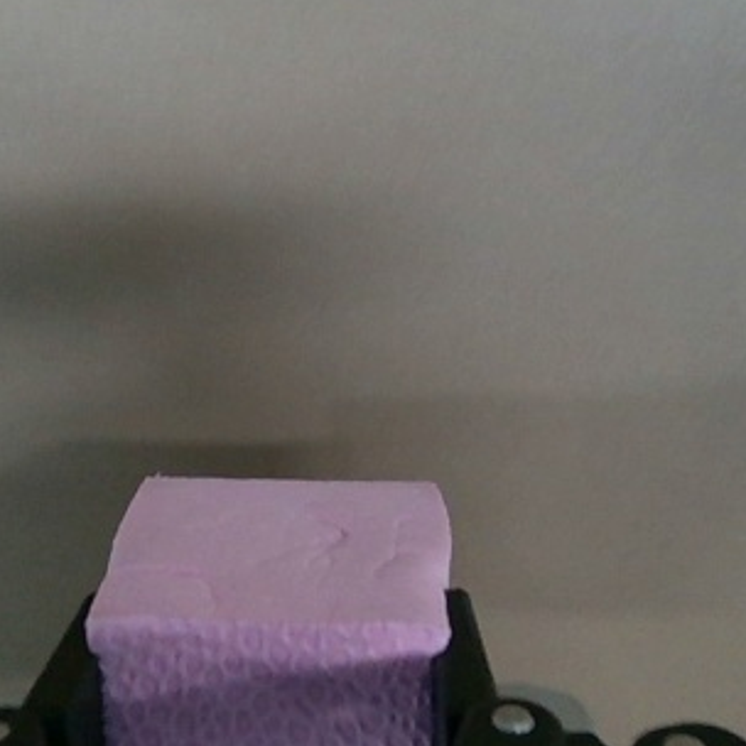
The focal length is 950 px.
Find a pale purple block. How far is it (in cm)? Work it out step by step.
Position in the image: (271, 614)
Edges: (100, 674), (426, 680)
Span in pixels = sqrt((426 - 100)^2 + (680 - 674)^2) = 326 px
Actual span ≈ 4.5 cm
Depth = focal length * actual span / span in pixels = 950 * 4.5 / 326 = 13.1 cm
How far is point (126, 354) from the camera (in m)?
0.26
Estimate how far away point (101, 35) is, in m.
0.24
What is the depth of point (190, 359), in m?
0.26
